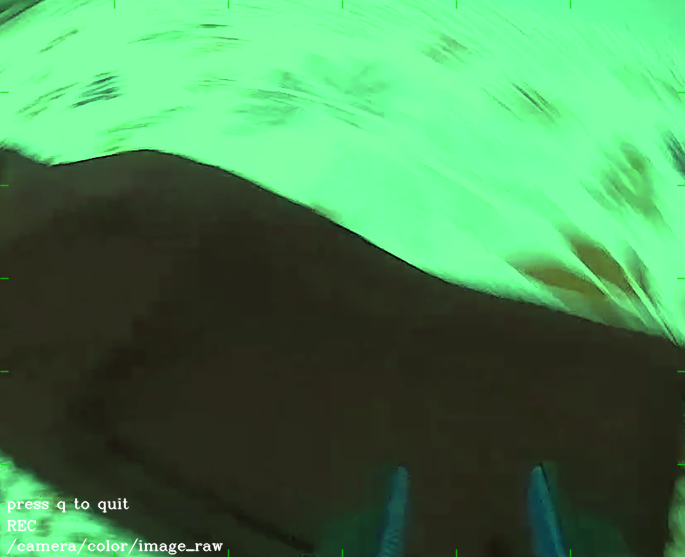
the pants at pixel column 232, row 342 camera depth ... 24.5 cm
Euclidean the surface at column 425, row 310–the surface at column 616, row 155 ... 23.3 cm
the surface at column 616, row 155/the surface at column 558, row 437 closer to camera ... the surface at column 558, row 437
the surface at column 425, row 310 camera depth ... 24.9 cm
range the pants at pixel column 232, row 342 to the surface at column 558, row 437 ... 16.0 cm
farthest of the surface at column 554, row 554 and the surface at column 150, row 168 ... the surface at column 150, row 168
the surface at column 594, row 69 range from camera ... 47.2 cm
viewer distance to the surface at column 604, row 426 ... 19.7 cm
